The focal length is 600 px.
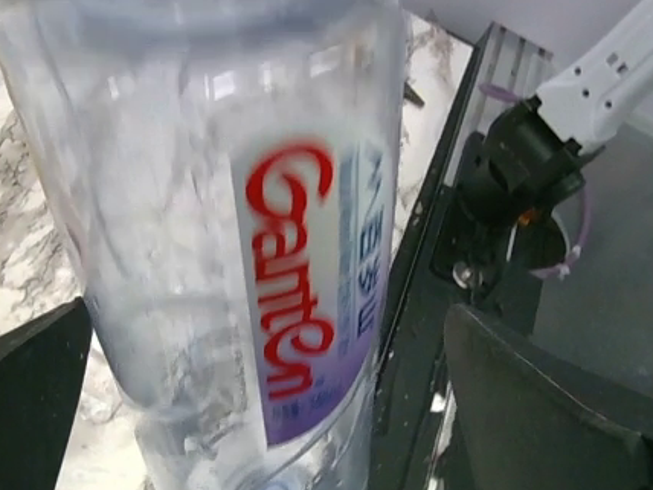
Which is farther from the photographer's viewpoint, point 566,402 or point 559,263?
point 559,263

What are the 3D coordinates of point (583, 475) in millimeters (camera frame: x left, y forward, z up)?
(-34, 81, -31)

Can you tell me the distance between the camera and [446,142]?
0.66 meters

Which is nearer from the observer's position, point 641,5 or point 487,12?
point 641,5

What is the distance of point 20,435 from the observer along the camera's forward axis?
10.9cm

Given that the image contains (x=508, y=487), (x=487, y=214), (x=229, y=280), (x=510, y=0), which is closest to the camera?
(x=229, y=280)

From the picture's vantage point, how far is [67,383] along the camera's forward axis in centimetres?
13.2

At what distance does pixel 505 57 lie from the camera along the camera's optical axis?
2.533 ft

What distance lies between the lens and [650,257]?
67.2 centimetres

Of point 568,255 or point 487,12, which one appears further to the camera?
point 487,12

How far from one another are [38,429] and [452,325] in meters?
0.09

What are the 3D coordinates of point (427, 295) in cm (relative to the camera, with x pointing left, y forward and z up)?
(-9.2, 55.3, -4.6)

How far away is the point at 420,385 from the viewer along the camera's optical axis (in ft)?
1.66

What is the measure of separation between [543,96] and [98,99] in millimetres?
471

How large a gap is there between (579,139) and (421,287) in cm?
18.1

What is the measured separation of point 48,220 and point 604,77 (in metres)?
0.44

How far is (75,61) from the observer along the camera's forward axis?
2.68 inches

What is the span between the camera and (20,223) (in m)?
0.45

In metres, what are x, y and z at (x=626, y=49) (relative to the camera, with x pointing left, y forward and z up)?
(-0.213, 0.433, 0.139)

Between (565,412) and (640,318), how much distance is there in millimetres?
610

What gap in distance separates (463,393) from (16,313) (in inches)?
15.00

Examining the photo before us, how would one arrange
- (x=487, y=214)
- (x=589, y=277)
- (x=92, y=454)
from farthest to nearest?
1. (x=589, y=277)
2. (x=487, y=214)
3. (x=92, y=454)

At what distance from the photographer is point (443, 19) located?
0.81 m
